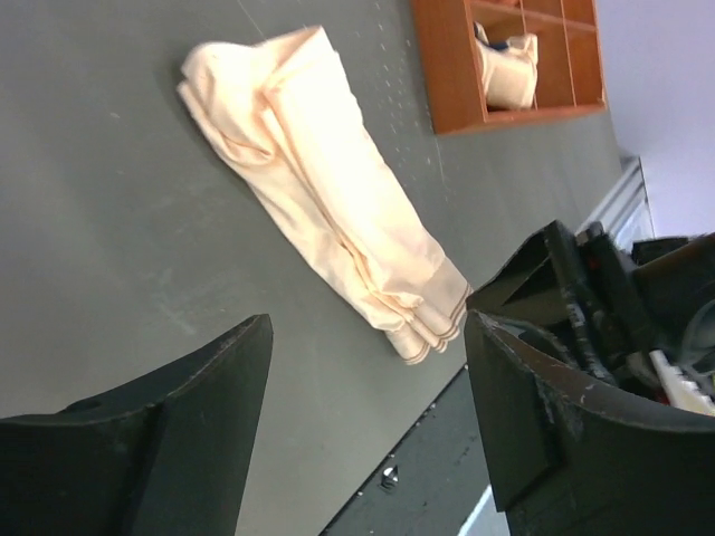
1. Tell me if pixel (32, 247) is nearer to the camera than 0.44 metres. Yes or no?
yes
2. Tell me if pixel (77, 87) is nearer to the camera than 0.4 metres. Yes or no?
yes
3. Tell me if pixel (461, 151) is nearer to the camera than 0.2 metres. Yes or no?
no
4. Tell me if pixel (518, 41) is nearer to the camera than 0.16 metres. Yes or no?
no
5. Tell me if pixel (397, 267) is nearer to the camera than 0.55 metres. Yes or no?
yes
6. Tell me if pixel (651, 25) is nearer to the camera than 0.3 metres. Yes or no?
no
